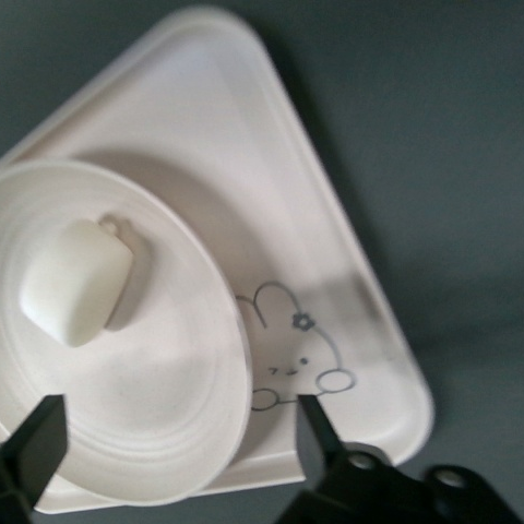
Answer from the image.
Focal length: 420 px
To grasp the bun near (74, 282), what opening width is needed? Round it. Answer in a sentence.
I'd put it at 5 centimetres.
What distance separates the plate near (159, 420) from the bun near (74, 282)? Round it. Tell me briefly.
Approximately 10 centimetres.
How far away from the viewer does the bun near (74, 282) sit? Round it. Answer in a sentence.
That's 20 centimetres.
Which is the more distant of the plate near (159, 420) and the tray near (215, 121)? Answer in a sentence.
I think the plate.
